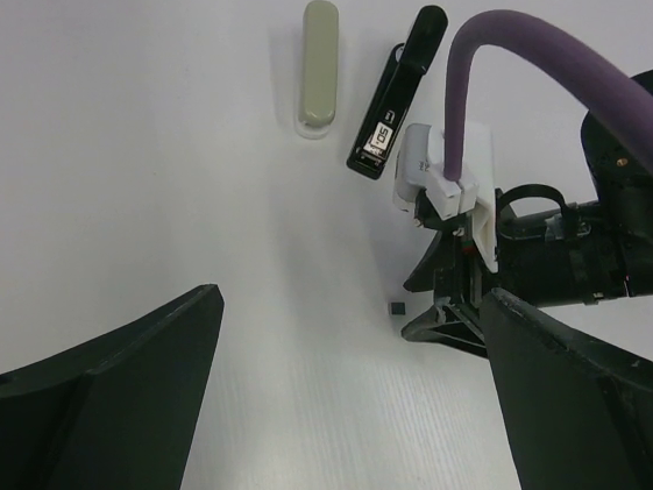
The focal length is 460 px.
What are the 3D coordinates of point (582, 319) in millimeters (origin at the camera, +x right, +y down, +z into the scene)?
(233, 68, 402)

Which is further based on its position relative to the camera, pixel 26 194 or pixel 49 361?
pixel 26 194

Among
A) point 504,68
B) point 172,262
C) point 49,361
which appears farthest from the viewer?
point 504,68

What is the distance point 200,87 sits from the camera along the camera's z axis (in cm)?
38.4

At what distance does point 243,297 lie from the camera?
34.4 cm

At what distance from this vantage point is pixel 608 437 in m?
0.074

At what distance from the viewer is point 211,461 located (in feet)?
1.013

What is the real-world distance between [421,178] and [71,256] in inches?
10.08

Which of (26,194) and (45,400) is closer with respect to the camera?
(45,400)

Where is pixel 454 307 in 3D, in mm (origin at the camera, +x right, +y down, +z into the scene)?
(69, 34, 241)

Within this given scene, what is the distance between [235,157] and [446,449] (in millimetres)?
283

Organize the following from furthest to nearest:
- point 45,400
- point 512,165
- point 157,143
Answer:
point 512,165
point 157,143
point 45,400

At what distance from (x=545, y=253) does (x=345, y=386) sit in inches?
6.92

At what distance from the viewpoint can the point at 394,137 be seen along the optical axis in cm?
37.1

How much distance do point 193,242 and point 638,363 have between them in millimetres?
309

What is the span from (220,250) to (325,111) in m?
0.136

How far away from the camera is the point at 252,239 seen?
35.7cm

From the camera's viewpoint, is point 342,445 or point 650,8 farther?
point 650,8

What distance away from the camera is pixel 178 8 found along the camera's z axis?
0.402 m

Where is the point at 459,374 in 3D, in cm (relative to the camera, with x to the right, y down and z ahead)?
(10.7, 10.4, 36.3)

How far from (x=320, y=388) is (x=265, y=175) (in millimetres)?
173

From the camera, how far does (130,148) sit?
0.357 m

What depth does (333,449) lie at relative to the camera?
0.327 m
